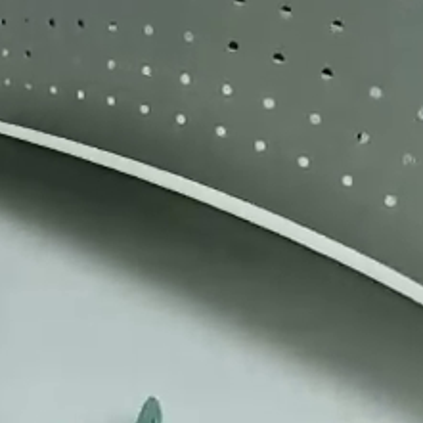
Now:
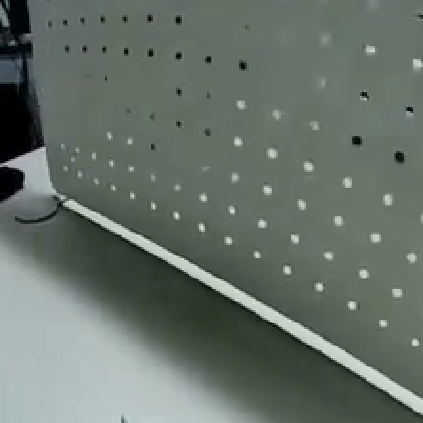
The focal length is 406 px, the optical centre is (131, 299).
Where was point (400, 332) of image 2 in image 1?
[284, 150]
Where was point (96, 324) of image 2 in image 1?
out of view
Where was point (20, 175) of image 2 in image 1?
out of view
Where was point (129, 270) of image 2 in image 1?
out of view
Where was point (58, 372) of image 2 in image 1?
out of view
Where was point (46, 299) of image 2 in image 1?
out of view
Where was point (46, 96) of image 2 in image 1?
out of view
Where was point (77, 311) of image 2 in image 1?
out of view
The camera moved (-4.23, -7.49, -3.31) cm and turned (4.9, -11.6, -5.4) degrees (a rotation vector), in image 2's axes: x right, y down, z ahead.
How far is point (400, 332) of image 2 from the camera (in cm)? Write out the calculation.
Match in image 1: (284, 150)
Lens distortion: too large to triangulate
Depth ~ 21.5 cm
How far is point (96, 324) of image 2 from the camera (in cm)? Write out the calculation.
Match in image 1: out of view, so can't triangulate
Depth ~ 30.6 cm
